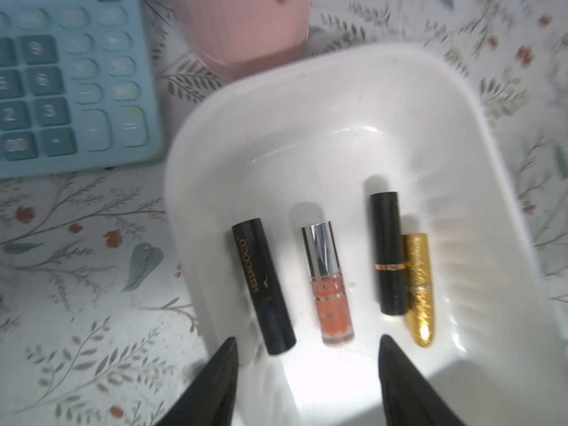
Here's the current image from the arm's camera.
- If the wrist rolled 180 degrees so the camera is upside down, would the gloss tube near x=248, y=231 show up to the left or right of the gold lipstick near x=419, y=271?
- Right
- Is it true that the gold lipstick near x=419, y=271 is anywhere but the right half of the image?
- No
